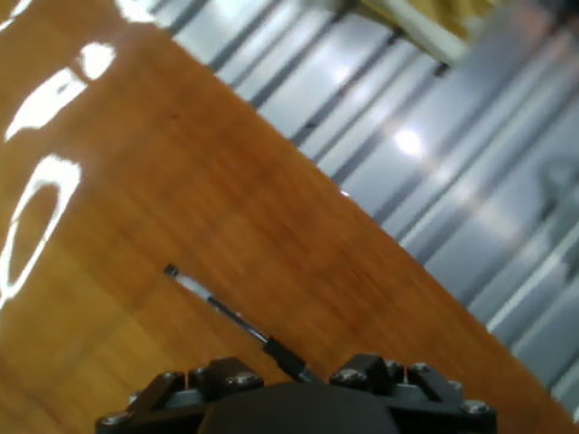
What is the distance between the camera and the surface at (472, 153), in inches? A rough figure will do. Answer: Approximately 15 inches.
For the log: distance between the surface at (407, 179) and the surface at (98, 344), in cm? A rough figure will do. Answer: Roughly 24 centimeters.
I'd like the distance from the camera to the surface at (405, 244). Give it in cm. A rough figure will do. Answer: It's 38 centimeters away.
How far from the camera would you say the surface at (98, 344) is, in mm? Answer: Around 377 millimeters.
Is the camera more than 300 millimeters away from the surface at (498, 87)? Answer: yes
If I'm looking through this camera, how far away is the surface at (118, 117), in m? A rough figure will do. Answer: It's about 0.39 meters away.
